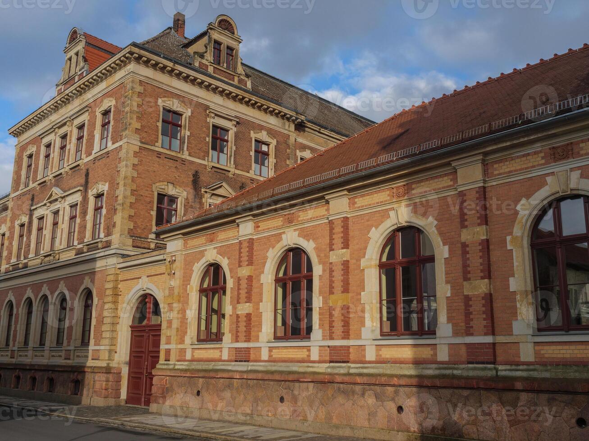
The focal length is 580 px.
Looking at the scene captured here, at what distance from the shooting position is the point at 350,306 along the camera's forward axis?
14.4m

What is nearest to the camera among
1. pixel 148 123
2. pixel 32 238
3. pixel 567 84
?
pixel 567 84

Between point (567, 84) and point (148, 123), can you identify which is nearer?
point (567, 84)

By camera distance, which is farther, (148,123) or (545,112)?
(148,123)

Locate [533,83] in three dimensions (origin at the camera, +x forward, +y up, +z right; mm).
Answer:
(14141, 3330, 5796)

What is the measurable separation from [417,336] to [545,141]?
488 centimetres

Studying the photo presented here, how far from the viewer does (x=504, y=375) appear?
1108 centimetres

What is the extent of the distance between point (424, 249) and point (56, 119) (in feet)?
77.7

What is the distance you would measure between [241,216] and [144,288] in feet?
21.7

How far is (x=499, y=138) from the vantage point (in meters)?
11.9

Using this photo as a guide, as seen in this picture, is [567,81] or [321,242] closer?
[567,81]

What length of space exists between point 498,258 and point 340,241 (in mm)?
4242

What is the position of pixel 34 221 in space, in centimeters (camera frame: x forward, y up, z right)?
(3056, -6, -1366)

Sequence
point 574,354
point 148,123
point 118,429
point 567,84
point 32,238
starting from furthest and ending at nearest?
point 32,238 → point 148,123 → point 118,429 → point 567,84 → point 574,354

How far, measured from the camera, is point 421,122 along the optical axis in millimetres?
16281

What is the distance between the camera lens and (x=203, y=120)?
27.1 m

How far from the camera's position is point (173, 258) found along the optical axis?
66.8 feet

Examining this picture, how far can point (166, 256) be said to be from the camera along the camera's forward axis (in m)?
20.8

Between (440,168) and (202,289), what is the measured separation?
9354 millimetres

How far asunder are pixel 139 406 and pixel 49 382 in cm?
698

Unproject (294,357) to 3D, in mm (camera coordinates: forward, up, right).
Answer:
(15438, -3647, 0)

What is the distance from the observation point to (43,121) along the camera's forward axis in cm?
3161

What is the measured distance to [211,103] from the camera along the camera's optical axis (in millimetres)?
27594
